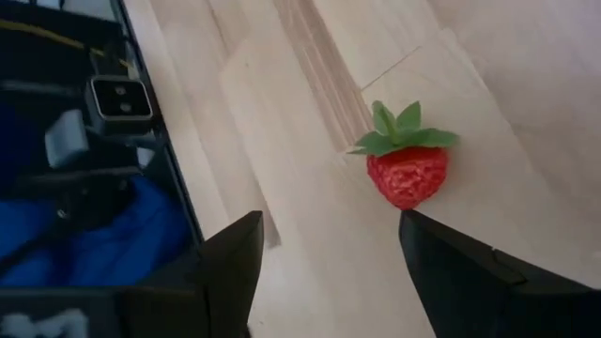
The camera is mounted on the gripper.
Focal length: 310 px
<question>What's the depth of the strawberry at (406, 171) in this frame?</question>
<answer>110 millimetres</answer>
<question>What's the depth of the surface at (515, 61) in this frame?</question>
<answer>107 millimetres</answer>
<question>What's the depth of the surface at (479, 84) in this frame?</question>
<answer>115 millimetres</answer>
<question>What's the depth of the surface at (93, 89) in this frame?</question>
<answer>253 millimetres</answer>
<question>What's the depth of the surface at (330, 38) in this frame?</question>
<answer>156 millimetres</answer>
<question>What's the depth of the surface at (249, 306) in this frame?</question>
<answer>89 millimetres</answer>
